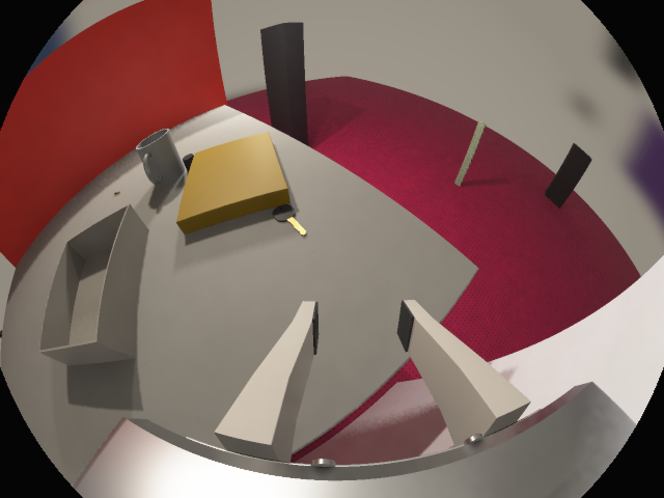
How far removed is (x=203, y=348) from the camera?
0.17 m

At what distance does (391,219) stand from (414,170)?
5.645ft

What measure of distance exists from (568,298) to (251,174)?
2.14 m

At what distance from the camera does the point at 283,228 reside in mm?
261

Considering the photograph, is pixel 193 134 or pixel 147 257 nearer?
pixel 147 257

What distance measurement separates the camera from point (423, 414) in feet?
1.08

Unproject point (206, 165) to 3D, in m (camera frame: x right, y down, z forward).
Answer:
(-0.214, -0.143, 0.314)

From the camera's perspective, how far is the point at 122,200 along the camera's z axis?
316 millimetres

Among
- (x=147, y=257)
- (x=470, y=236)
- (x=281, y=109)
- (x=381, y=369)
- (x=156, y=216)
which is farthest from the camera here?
(x=281, y=109)

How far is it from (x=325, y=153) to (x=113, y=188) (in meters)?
1.75

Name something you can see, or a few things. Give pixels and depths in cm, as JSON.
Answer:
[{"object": "box", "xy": [231, 183], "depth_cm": 27.8}, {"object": "bin", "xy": [113, 295], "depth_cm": 15.1}, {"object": "key", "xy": [287, 216], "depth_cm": 27.0}, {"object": "cap", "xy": [188, 161], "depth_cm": 33.3}, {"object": "mug", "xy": [160, 159], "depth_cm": 28.8}]

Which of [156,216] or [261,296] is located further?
[156,216]

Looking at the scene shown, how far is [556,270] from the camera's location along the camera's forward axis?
3.673ft

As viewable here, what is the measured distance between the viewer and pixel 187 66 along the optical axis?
441 millimetres

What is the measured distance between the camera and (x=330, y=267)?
230mm

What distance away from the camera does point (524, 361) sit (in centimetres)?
19.1

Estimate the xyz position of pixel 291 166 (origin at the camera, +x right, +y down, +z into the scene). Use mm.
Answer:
(-68, -138, 344)

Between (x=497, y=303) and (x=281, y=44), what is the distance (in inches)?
85.79
